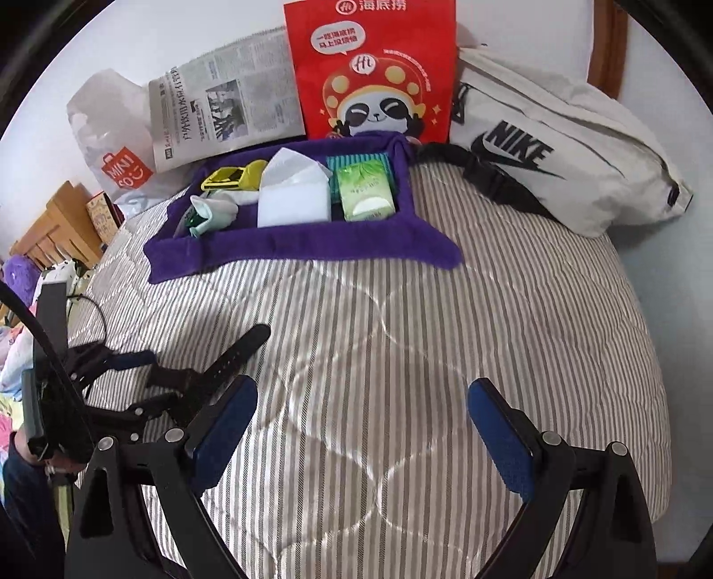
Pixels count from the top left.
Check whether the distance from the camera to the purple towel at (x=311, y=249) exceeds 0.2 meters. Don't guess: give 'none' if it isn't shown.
Yes
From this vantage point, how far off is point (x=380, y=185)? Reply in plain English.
It's roughly 0.279 meters from the lens.
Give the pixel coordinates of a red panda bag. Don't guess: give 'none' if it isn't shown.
(x=374, y=71)
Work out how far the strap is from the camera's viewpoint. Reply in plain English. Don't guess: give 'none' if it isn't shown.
I'd say 0.231 meters.
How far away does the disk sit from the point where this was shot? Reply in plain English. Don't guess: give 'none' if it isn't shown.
none
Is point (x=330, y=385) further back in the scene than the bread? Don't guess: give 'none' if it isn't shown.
none
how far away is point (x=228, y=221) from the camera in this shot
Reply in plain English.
Roughly 0.311 meters from the viewpoint.
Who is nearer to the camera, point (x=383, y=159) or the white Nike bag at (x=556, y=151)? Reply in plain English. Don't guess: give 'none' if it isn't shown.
It looks like the white Nike bag at (x=556, y=151) is nearer.
